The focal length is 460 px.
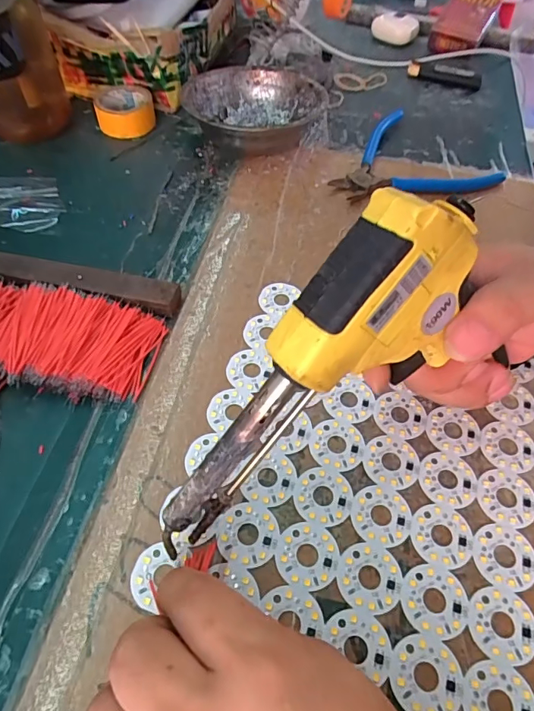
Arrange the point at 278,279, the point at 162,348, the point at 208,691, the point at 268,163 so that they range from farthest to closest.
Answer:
1. the point at 268,163
2. the point at 278,279
3. the point at 162,348
4. the point at 208,691

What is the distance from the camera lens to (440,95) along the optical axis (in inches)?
19.85

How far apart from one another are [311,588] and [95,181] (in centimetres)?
35.5

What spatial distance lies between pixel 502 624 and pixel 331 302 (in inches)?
6.69

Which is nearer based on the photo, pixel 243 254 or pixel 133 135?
pixel 243 254

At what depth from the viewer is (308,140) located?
441 mm

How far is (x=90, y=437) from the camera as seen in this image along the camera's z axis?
0.263 metres

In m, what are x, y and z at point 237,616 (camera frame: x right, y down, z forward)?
(-0.010, 0.087, 0.154)

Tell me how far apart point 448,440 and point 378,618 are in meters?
0.103

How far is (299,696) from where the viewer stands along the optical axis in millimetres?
133

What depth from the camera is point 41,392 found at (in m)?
0.276

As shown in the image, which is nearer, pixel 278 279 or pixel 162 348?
pixel 162 348

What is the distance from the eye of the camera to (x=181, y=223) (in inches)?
14.63

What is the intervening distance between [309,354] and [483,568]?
146 millimetres

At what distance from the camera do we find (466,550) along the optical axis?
8.99 inches

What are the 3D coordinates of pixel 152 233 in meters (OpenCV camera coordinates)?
(-0.090, -0.095, 0.363)

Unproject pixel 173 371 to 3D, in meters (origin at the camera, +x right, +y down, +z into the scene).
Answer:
(-0.058, 0.010, 0.285)

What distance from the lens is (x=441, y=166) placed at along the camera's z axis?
0.429 m

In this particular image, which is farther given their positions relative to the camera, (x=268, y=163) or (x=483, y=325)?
(x=268, y=163)

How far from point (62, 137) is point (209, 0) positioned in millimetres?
216

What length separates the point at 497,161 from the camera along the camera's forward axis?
0.434 metres

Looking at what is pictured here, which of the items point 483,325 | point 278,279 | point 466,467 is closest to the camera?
point 483,325

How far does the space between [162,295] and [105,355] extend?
5.6 cm
